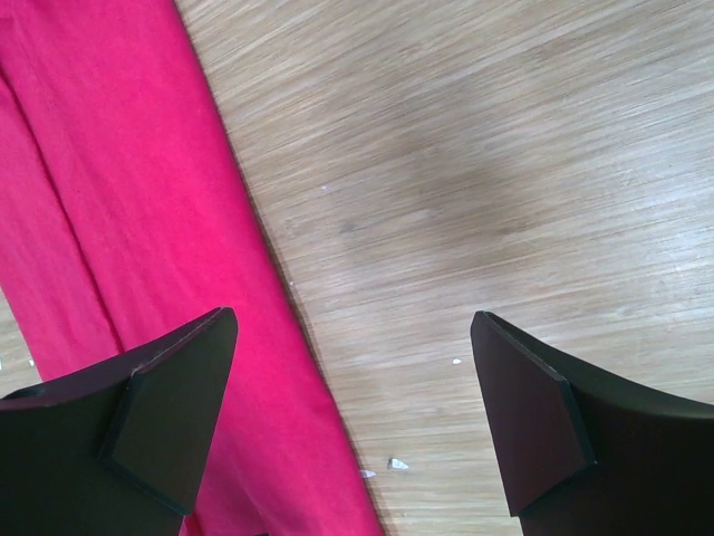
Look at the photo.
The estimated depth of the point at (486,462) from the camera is 241 millimetres.
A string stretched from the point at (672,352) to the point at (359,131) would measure 177 millimetres.
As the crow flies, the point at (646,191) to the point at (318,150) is 152 millimetres.
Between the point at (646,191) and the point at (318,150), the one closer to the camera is the point at (646,191).
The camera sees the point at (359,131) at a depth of 217 millimetres.
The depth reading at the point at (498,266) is 211 millimetres.
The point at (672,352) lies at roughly 194 millimetres from the camera.
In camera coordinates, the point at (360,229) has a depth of 231 millimetres.
